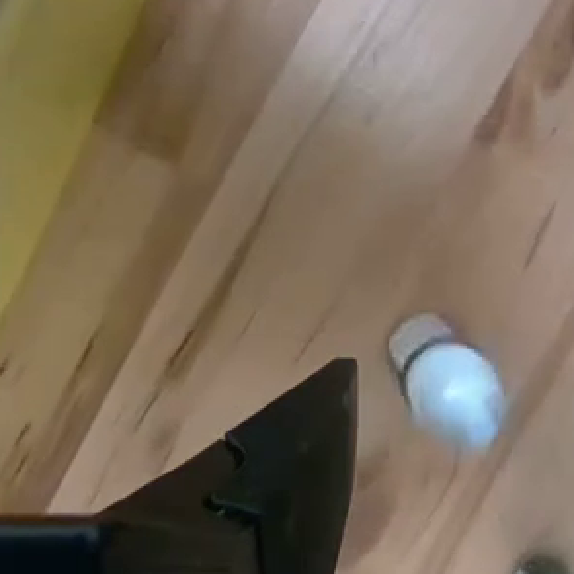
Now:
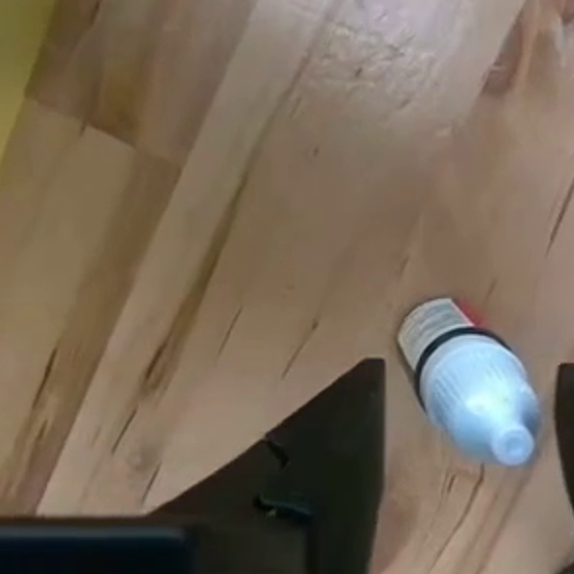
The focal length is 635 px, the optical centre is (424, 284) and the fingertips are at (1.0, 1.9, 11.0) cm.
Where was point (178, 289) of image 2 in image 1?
[204, 291]
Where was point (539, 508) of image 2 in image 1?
[503, 503]
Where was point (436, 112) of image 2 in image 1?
[435, 154]
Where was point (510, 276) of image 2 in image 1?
[489, 297]
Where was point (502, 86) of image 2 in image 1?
[491, 136]
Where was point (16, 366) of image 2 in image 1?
[56, 350]
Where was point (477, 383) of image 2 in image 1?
[457, 381]
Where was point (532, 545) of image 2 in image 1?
[495, 537]
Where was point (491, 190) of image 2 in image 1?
[477, 223]
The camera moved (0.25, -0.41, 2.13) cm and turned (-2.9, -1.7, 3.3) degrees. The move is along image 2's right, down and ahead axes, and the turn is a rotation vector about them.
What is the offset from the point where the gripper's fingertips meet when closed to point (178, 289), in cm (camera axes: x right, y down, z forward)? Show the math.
Same point in image 1: (204, 291)
Lens distortion: small
Without the rotation = (204, 291) rotated by (2.9, 1.7, -3.3) degrees = (225, 271)
Parallax in x = 225 - 178 = 47 px
Pixels from centre = 225 - 424 = -199 px
Depth = (focal length · move right - pixels from centre · move ahead) / parallax = (635 · 0.25 - (-199) · 2.13) / 47 = (158.75 - (-423.87)) / 47 = 582.62 / 47 = 12.4 cm
Right of the camera = (x - centre x) · depth / focal length = (178 - 424) · 12.4 / 635 = -4.8 cm
Down from the camera = (y - centre y) · depth / focal length = (289 - 284) · 12.4 / 635 = 0.1 cm
Offset = (right, down, depth) - fingertips = (-4.8, 0.1, 12.4) - (1.0, 1.9, 11.0) = (-5.8, -1.8, 1.4) cm
If I closed now, would that point be between the fingertips? no
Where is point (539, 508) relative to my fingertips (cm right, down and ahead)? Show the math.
Same point in image 1: (503, 503)
Lens distortion: small
Without the rotation = (503, 503) rotated by (2.9, 1.7, -3.3) degrees = (532, 463)
Parallax in y = 463 - 508 = -45 px
Pixels from centre = 463 - 284 = 179 px
Depth = (focal length · move down - pixels from centre · move ahead) / parallax = (635 · (-0.41) - 179 · 2.13) / (-45) = (-260.35 - 381.27) / (-45) = -641.62 / (-45) = 14.3 cm
Right of the camera = (x - centre x) · depth / focal length = (539 - 424) · 14.3 / 635 = 2.6 cm
Down from the camera = (y - centre y) · depth / focal length = (508 - 284) · 14.3 / 635 = 5.0 cm
Offset = (right, down, depth) - fingertips = (2.6, 5.0, 14.3) - (1.0, 1.9, 11.0) = (1.6, 3.1, 3.3) cm
If I closed now, would that point be between the fingertips? no
